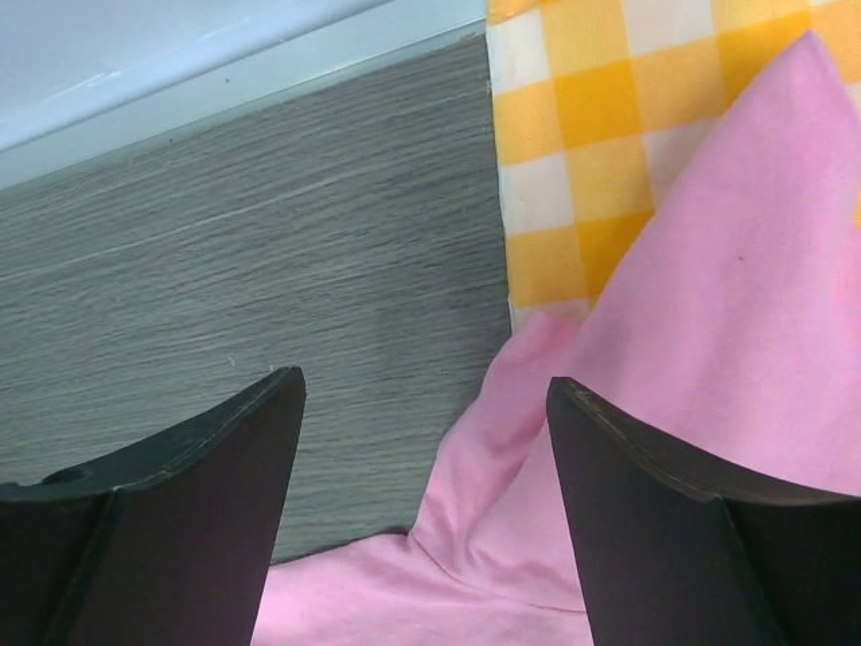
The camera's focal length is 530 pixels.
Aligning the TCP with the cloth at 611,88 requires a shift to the right.
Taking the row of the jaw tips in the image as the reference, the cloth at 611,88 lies above it.
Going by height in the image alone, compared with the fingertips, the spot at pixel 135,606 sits lower.
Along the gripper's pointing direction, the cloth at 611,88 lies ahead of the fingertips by 3.6in.
